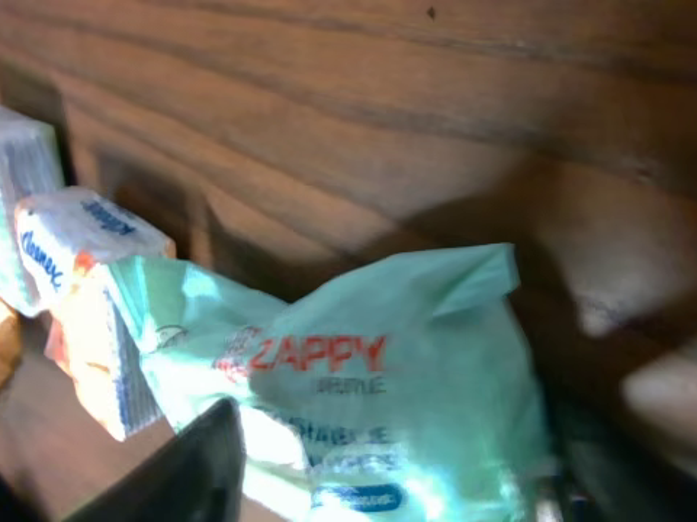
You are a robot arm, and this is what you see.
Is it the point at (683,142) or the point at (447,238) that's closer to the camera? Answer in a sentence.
The nearer one is the point at (683,142).

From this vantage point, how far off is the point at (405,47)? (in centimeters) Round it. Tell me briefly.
Around 9 cm.

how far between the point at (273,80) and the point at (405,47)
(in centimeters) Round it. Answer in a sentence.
I get 4 cm.

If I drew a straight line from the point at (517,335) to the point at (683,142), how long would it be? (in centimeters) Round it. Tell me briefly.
About 4 cm.

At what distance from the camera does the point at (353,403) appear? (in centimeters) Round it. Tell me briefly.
Around 8 cm.

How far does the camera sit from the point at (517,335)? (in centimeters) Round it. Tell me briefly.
Roughly 9 cm from the viewpoint.

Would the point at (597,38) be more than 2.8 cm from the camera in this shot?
Yes

